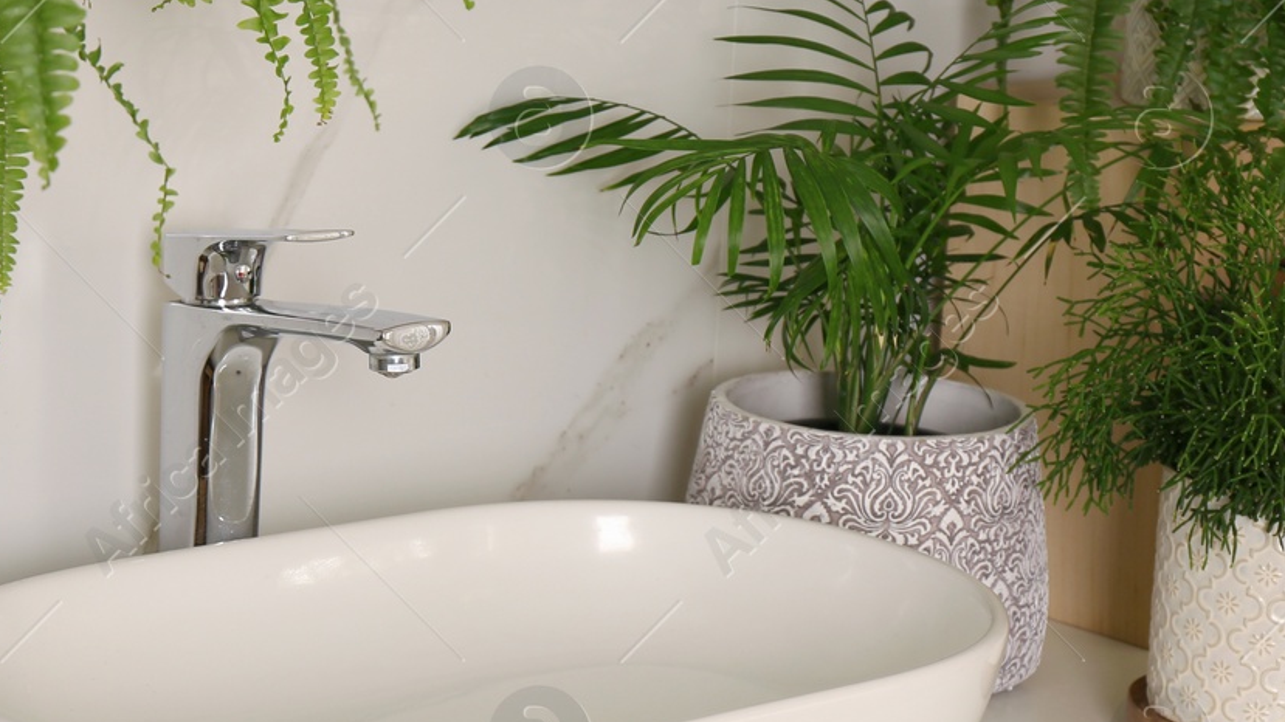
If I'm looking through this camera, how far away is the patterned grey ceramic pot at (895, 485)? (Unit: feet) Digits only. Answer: 6.5
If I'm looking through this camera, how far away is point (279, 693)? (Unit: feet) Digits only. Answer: 6.2
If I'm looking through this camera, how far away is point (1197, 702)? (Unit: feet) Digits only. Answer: 6.4
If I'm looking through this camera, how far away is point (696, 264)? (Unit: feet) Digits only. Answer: 6.9
